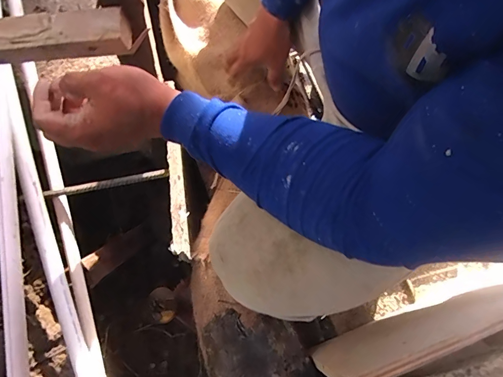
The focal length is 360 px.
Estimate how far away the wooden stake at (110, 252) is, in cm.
79.0
